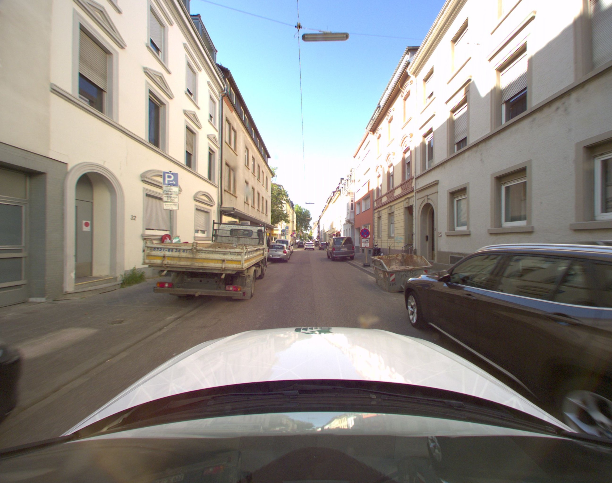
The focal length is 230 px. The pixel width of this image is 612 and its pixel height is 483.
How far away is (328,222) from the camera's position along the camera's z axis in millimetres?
67317

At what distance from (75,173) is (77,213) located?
1017 millimetres

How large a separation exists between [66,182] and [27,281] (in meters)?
2.41

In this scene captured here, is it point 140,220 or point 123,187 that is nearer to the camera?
point 123,187

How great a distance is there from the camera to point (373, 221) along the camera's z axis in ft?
67.8

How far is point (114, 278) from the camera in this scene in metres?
7.03

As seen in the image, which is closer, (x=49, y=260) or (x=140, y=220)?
(x=49, y=260)

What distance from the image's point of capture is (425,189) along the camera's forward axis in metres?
11.6

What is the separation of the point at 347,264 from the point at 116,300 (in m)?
13.0

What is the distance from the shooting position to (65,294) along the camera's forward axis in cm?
566

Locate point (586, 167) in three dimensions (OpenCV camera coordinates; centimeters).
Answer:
(607, -158, 503)

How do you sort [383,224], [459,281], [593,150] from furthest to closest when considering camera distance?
[383,224]
[593,150]
[459,281]

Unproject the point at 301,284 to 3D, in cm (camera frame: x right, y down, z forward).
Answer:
(-30, 158, 837)

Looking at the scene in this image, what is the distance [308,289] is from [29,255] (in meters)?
6.77

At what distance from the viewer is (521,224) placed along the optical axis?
21.9 ft

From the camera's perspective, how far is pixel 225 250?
16.0 ft

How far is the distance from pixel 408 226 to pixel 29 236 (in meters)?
15.4

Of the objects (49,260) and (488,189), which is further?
(488,189)

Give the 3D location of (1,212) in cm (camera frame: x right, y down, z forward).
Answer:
(-642, -57, 476)

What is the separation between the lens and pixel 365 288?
7581 millimetres

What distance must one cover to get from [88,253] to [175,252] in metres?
4.52

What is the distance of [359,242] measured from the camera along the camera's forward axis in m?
28.2

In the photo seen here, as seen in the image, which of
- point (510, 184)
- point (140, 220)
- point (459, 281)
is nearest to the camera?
point (459, 281)
